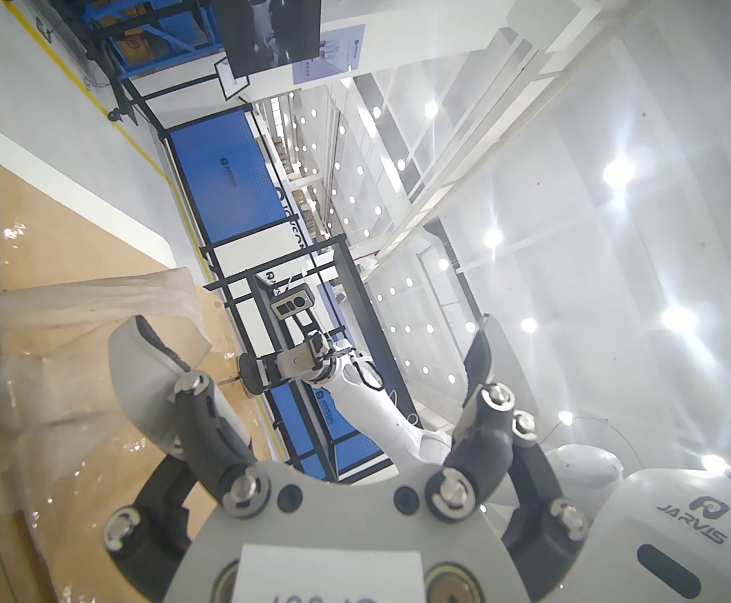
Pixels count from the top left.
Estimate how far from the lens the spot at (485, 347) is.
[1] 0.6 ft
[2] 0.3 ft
2
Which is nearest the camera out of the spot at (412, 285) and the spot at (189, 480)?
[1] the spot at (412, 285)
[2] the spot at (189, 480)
2
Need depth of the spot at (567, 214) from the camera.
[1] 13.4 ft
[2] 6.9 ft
1
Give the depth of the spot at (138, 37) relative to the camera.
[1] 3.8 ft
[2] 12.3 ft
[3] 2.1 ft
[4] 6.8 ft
4
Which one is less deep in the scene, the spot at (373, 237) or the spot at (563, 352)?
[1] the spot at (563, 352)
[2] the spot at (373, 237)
1
